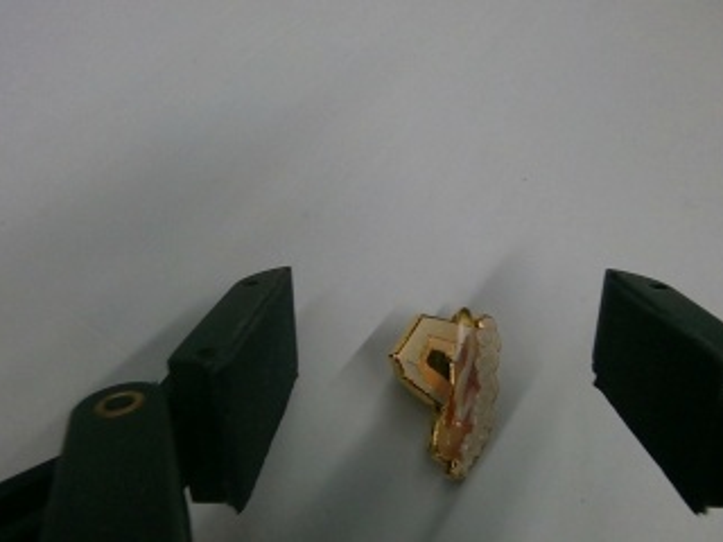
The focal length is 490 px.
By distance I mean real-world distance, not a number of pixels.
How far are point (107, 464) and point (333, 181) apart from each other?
96 millimetres

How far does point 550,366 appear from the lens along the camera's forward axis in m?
0.13

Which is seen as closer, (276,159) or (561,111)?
(276,159)

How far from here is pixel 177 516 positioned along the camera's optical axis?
0.161 feet

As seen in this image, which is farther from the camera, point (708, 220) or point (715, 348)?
point (708, 220)

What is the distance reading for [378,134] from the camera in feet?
0.48

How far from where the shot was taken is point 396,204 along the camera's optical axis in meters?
0.14

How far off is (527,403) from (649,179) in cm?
9.3

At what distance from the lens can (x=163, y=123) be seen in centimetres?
13.6

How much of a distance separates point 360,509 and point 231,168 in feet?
0.30

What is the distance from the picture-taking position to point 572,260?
0.465 ft

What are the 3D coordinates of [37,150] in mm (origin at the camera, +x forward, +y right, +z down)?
(127, -79, -30)

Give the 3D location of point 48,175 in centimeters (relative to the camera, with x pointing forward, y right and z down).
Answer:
(12.5, -7.5, -2.3)

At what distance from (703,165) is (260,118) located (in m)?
0.15

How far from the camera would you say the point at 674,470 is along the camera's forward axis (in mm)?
72

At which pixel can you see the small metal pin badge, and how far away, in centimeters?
(450, 391), 11.1 centimeters

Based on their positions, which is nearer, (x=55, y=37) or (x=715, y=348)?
(x=715, y=348)

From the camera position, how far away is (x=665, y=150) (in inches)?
6.52
